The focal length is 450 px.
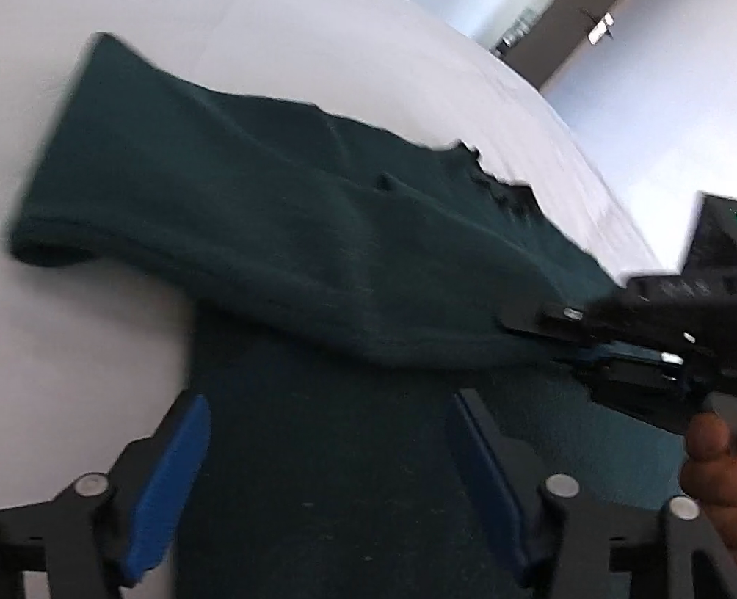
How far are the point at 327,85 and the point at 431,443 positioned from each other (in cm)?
32.6

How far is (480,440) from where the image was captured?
0.094 meters

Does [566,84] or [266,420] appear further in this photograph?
[566,84]

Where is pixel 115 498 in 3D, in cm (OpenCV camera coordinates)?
(-4.6, 3.8, 6.9)

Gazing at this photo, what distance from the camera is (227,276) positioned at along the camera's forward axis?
15.1 cm

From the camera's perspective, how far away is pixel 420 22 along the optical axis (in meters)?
0.906

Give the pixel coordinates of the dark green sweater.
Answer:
(327, 503)

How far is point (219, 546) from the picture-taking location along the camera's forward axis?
0.359ft

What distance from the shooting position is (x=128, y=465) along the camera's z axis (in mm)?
78

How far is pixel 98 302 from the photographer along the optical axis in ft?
0.492

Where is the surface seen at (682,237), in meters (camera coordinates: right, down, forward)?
(1.156, -0.208, 1.352)

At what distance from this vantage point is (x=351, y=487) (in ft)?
0.470

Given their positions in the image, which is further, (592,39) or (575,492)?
(592,39)

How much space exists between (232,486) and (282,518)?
1.8cm

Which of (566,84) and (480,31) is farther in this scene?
(480,31)

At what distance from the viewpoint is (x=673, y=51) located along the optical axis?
143.1 cm

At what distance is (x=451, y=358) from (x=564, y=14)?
8.154 feet

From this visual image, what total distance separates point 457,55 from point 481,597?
0.970 meters
